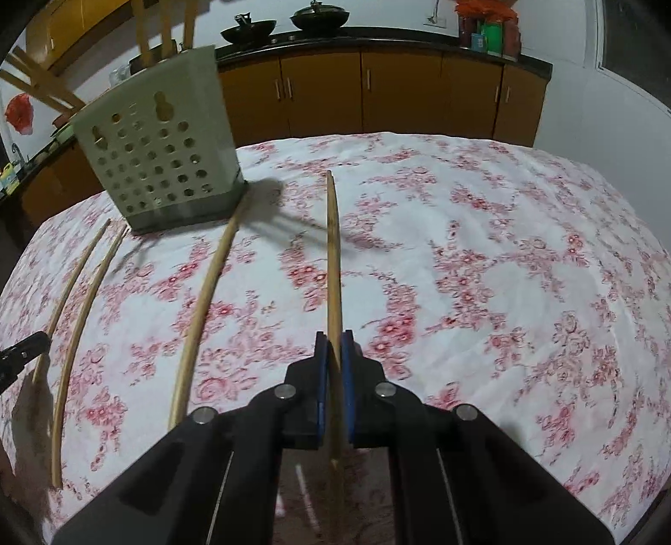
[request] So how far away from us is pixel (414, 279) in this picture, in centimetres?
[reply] It's roughly 15.6 cm from the lens.
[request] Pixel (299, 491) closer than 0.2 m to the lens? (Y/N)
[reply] Y
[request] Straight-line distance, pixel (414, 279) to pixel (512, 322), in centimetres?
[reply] Looks like 6.8 cm.
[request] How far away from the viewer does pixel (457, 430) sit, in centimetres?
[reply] Its depth is about 6.0 cm.
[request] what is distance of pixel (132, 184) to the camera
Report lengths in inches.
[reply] About 6.6 in.
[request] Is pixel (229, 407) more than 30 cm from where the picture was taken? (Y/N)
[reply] N
